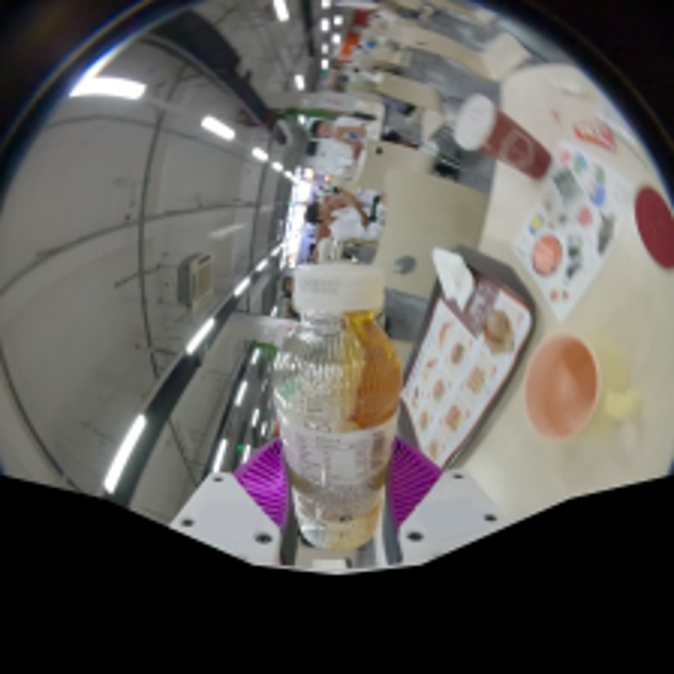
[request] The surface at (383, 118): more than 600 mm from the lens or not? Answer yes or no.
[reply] Yes.
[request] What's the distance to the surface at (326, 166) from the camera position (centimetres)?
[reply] Around 652.2 cm.
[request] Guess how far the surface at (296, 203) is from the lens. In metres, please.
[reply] Around 7.040 m.
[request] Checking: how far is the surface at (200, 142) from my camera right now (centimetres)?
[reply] Around 332.5 cm.
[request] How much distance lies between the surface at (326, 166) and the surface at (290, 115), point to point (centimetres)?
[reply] Around 200.5 cm.
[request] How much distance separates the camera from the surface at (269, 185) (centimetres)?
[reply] Around 680.8 cm.
